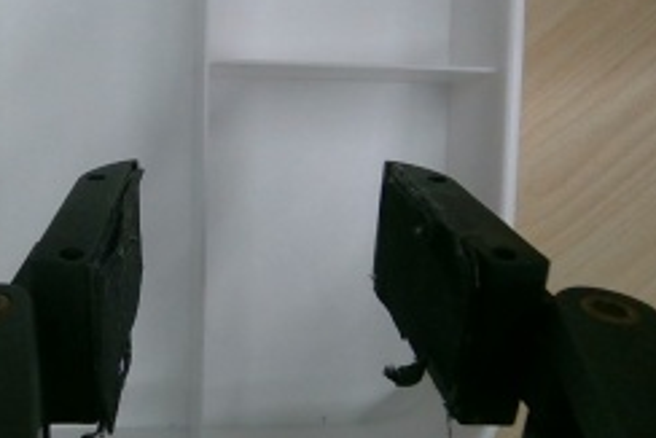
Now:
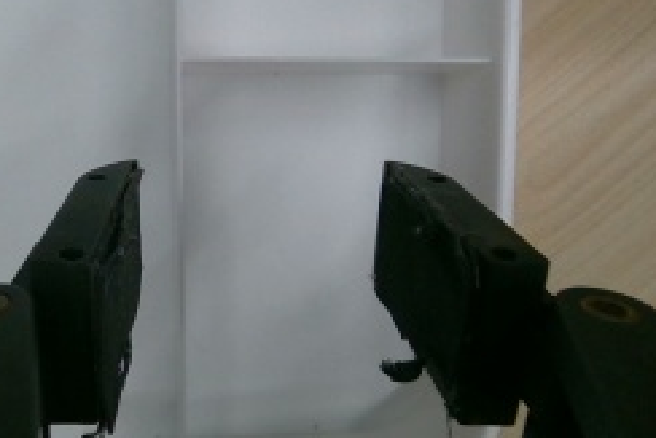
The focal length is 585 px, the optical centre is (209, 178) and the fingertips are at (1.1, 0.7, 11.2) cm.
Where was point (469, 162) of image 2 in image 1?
[473, 167]
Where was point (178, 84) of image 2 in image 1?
[205, 85]
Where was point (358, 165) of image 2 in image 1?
[368, 167]
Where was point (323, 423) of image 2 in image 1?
[331, 415]
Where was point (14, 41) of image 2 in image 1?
[48, 40]
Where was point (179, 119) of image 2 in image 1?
[205, 118]
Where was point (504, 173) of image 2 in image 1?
[507, 178]
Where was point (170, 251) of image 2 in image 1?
[190, 247]
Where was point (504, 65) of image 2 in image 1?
[507, 75]
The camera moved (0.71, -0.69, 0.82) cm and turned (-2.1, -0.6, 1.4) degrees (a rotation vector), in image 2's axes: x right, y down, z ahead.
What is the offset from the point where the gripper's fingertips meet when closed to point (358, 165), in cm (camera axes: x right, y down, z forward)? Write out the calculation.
Match in image 1: (368, 167)
Lens distortion: small
Corrected for the turn = (368, 167) rotated by (2.1, 0.6, -1.4) degrees = (374, 141)
Parallax in y = 141 - 165 = -24 px
Pixels from centre = 141 - 178 = -37 px
Depth = (focal length * move down - pixels from centre * move ahead) / parallax = (585 * (-0.69) - (-37) * 0.82) / (-24) = (-403.65 - (-30.34)) / (-24) = -373.31 / (-24) = 15.6 cm
Right of the camera = (x - centre x) * depth / focal length = (358 - 209) * 15.6 / 585 = 4.0 cm
Down from the camera = (y - centre y) * depth / focal length = (165 - 178) * 15.6 / 585 = -0.3 cm
Offset = (right, down, depth) - fingertips = (4.0, -0.3, 15.6) - (1.1, 0.7, 11.2) = (2.9, -1.0, 4.4) cm
Between the fingers? no
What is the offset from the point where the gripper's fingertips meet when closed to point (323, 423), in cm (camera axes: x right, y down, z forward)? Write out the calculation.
Match in image 1: (331, 415)
Lens distortion: small
Corrected for the turn = (331, 415) rotated by (2.1, 0.6, -1.4) degrees = (341, 388)
Parallax in y = 388 - 423 = -35 px
Pixels from centre = 388 - 178 = 210 px
Depth = (focal length * move down - pixels from centre * move ahead) / parallax = (585 * (-0.69) - 210 * 0.82) / (-35) = (-403.65 - 172.2) / (-35) = -575.85 / (-35) = 16.5 cm
Right of the camera = (x - centre x) * depth / focal length = (323 - 209) * 16.5 / 585 = 3.2 cm
Down from the camera = (y - centre y) * depth / focal length = (423 - 178) * 16.5 / 585 = 6.9 cm
Offset = (right, down, depth) - fingertips = (3.2, 6.9, 16.5) - (1.1, 0.7, 11.2) = (2.1, 6.2, 5.3) cm
Between the fingers? no
